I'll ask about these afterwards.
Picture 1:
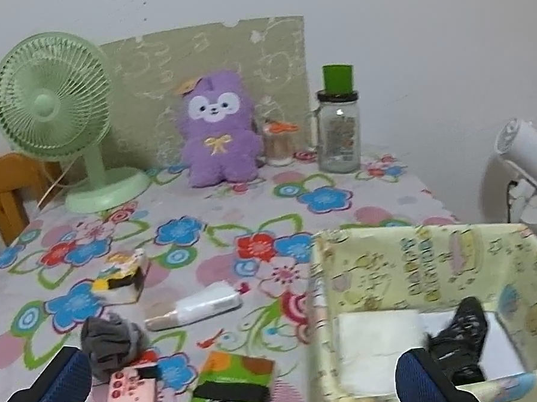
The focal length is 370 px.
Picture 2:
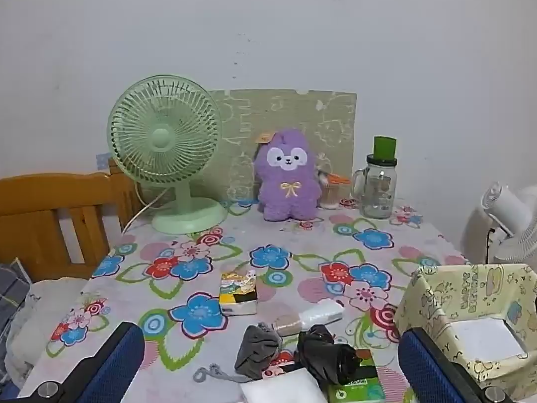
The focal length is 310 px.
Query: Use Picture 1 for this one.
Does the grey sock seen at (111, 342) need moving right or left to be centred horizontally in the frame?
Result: right
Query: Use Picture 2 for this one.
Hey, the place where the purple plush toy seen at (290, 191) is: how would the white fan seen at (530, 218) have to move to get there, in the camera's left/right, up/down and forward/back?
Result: 705 mm left, then 44 mm up, then 8 mm forward
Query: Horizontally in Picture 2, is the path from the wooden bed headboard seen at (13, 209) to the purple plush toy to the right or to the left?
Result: right
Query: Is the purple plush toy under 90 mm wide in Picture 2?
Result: no
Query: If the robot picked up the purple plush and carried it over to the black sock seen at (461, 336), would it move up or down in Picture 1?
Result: down
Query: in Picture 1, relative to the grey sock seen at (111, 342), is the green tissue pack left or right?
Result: right
